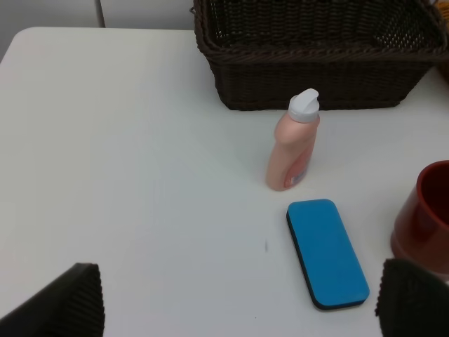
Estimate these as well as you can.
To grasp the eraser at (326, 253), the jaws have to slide right.
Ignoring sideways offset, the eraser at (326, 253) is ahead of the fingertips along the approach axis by 247 millimeters.
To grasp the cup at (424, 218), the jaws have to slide right.
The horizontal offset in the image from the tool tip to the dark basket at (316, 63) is 99 millimeters right.
